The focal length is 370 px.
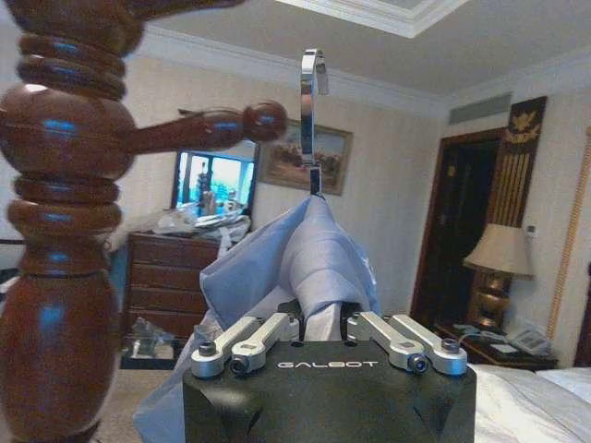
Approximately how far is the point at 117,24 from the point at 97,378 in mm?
258

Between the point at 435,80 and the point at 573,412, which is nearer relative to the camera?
the point at 573,412

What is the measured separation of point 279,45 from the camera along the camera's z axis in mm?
2976

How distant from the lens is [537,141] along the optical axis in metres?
2.587

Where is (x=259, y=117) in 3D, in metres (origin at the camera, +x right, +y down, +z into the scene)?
(-0.025, -0.073, 0.245)

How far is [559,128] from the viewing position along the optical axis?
244.4 cm

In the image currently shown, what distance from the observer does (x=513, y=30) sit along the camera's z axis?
7.297 feet

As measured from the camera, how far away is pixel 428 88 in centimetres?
348.3

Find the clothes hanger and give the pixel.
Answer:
(311, 102)

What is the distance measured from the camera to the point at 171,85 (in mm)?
3079

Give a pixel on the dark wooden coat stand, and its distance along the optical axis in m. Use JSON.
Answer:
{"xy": [66, 212], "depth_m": 0.247}

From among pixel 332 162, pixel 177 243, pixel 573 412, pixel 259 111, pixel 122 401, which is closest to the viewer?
pixel 259 111

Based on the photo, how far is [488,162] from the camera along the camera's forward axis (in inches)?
131.18

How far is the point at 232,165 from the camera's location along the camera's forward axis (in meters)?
3.248

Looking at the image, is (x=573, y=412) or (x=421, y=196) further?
(x=421, y=196)

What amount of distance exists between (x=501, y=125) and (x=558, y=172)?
0.715 meters

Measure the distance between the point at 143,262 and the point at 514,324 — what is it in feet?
9.078

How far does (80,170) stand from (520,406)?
5.468ft

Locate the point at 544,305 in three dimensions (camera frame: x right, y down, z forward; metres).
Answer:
(1.648, 0.528, 2.398)
